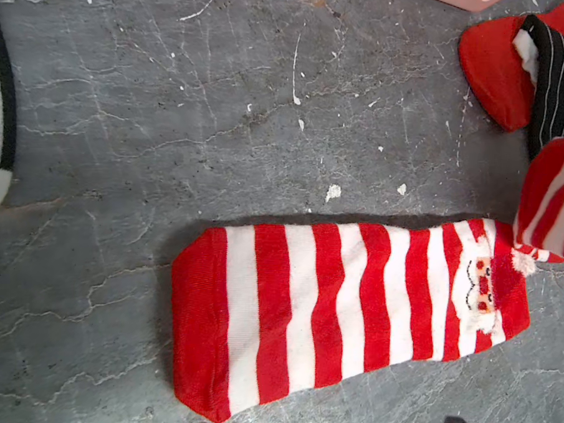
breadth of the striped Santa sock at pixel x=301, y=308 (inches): 3.0
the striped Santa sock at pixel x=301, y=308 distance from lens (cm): 20.4
